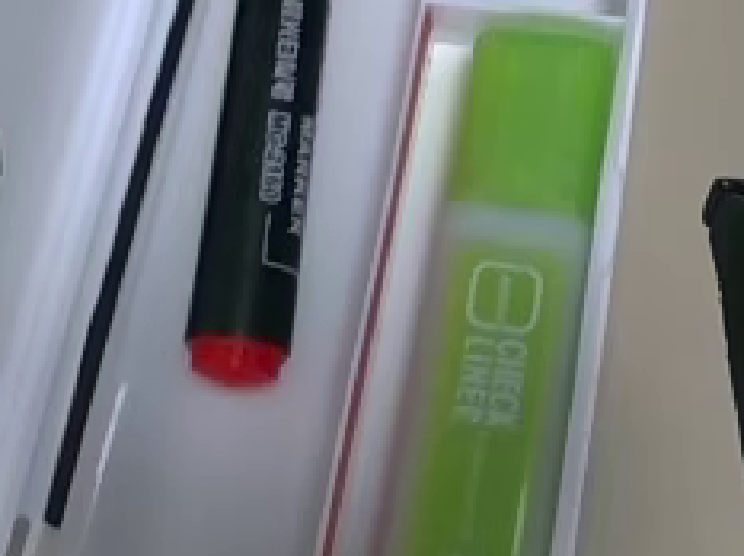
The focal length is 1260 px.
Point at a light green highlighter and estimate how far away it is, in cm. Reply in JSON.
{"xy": [499, 327], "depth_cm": 20.9}
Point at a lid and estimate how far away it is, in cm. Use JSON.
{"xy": [541, 87], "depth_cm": 22.4}
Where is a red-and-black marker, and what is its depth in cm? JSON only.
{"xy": [250, 254], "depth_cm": 21.8}
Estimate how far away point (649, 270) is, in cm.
22.0
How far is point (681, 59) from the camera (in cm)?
23.2
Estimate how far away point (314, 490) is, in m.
0.21
